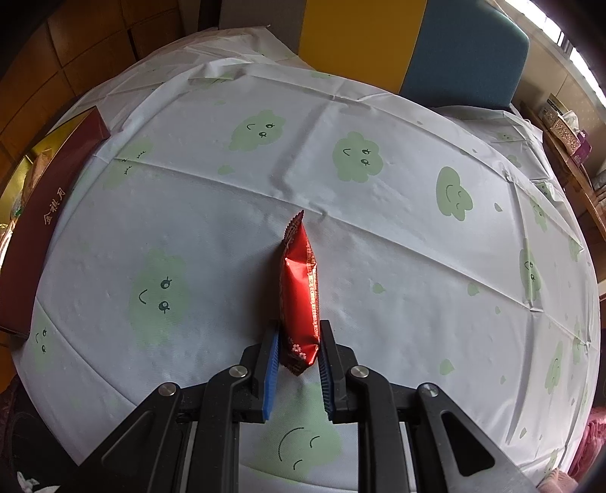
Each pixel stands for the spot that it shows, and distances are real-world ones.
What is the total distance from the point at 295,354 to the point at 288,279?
0.113ft

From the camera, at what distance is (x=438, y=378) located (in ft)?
0.39

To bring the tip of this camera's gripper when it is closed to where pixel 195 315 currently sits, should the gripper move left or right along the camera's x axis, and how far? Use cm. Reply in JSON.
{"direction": "left", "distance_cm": 6.1}

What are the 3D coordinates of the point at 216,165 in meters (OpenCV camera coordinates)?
(-0.065, -0.079, 0.167)

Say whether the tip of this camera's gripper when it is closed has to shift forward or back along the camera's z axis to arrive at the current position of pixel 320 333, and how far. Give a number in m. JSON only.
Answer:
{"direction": "back", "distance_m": 0.025}

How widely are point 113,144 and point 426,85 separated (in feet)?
2.67

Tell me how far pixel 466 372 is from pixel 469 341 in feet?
0.07

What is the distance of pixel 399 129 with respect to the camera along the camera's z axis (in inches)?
7.87

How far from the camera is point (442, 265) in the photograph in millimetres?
147

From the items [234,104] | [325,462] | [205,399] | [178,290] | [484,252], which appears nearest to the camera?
[205,399]

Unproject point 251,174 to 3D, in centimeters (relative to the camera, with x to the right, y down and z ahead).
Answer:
(-3.5, -6.9, 16.5)

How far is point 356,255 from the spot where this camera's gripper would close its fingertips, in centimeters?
5.9

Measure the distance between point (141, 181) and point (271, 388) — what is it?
0.19 meters

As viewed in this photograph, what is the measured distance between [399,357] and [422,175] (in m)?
0.16

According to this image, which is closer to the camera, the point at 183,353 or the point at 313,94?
the point at 183,353

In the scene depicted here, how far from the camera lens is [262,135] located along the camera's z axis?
0.597ft

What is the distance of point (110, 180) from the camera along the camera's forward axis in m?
0.16

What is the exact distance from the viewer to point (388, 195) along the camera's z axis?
0.544ft

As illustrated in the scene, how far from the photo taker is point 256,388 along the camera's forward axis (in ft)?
0.23

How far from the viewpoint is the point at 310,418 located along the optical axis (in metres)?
0.11

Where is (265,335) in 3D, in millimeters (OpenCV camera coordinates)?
(-14, 31, 100)

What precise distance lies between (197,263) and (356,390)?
0.379 ft

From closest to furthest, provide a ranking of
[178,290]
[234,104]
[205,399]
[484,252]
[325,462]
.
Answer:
[205,399]
[325,462]
[178,290]
[484,252]
[234,104]

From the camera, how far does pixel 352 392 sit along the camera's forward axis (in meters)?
0.07

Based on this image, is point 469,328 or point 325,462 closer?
point 325,462

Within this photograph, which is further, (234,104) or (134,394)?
(234,104)

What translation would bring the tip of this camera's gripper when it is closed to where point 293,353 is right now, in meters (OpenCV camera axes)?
(-0.003, 0.002, -0.031)
